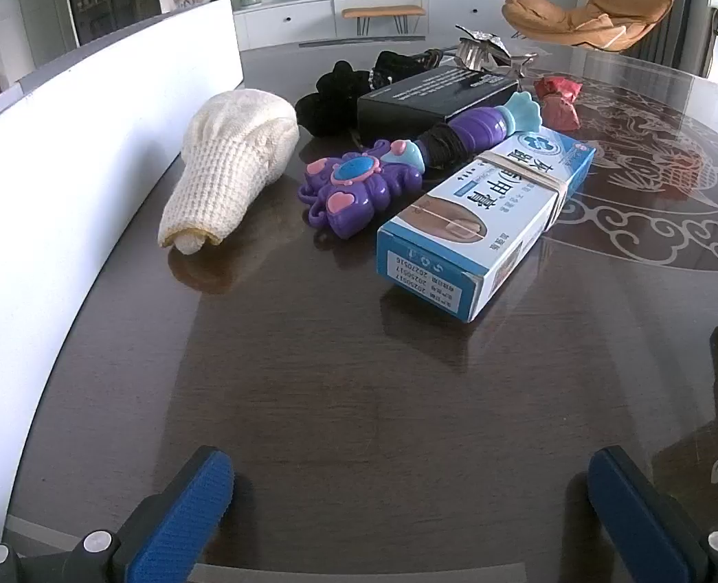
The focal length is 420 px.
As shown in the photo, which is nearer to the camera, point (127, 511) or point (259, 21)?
point (127, 511)

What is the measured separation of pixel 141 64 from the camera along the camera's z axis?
0.230 meters

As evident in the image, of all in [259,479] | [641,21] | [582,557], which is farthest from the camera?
[641,21]

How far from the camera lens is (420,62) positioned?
1.039ft

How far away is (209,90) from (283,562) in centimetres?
38.2

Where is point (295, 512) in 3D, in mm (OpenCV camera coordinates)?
(-20, 65, 114)

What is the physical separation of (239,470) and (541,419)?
0.101 m

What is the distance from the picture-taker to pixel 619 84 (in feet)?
1.197

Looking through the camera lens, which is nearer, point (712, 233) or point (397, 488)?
point (397, 488)

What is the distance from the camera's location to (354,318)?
0.166m

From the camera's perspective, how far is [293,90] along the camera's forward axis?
0.370 meters

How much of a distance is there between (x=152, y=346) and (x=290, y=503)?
0.094 m

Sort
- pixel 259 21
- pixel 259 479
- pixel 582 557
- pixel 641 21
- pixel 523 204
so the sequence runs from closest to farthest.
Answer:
1. pixel 582 557
2. pixel 259 479
3. pixel 523 204
4. pixel 641 21
5. pixel 259 21

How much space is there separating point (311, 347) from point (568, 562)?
11.5cm

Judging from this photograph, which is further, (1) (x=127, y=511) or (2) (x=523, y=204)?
(2) (x=523, y=204)

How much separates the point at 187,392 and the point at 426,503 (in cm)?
9.5

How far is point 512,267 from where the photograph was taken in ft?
0.546

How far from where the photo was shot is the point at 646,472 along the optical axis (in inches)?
4.20

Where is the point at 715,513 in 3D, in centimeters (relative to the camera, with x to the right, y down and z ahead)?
(11.8, 7.3, 9.0)

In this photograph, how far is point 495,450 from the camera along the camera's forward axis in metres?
0.122

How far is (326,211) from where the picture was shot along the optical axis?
19.6 centimetres

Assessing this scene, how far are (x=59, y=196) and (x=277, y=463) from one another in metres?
0.166

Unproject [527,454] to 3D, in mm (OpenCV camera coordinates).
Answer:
(52, 51, 119)
